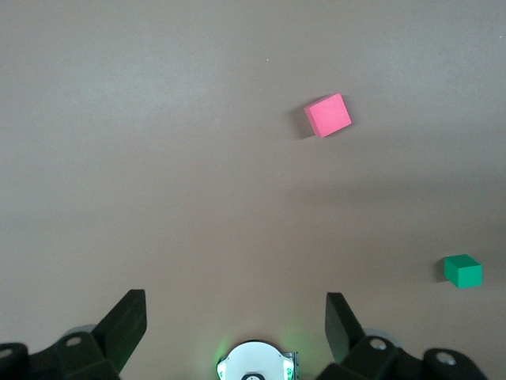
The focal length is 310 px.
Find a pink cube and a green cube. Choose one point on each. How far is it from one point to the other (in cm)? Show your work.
Pink cube: at (327, 114), depth ≈ 54.4 cm
Green cube: at (462, 271), depth ≈ 63.8 cm
Offset in the image plane ≈ 43.2 cm
Depth offset = 63.8 - 54.4 = 9.4 cm
Total distance = sqrt(offset in the image plane^2 + depth offset^2) = sqrt(43.2^2 + 9.4^2) = 44.2 cm
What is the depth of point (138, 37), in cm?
56.7
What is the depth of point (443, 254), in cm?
68.0
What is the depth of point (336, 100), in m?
0.54
